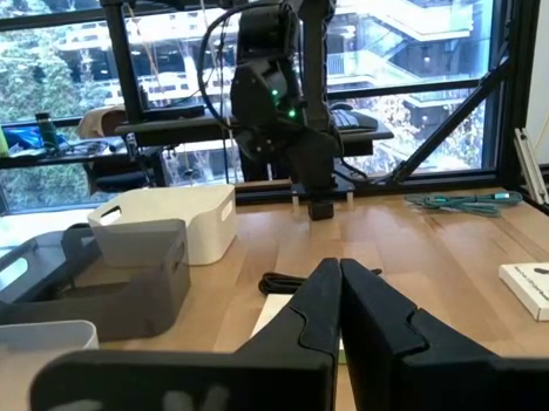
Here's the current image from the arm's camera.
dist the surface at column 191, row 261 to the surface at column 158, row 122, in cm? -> My estimate is 70.0 centimeters.
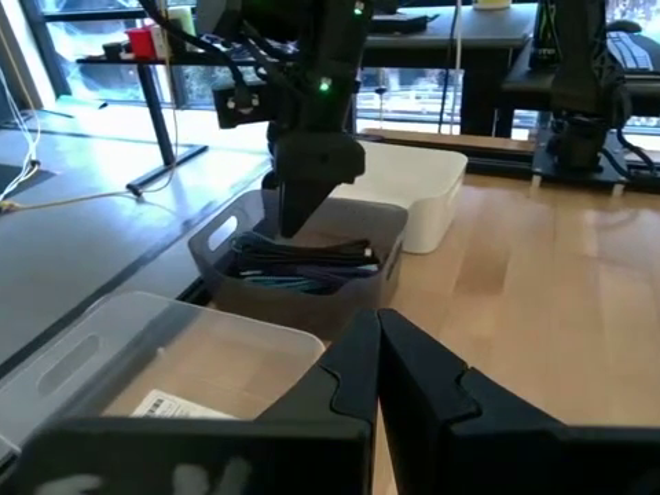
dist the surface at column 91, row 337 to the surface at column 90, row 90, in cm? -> My estimate is 519.1 centimeters.
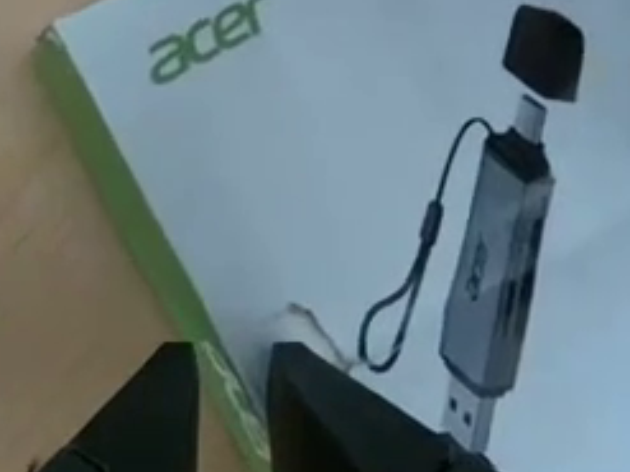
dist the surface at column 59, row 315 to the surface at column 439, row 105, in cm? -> My estimate is 5.5 centimeters.
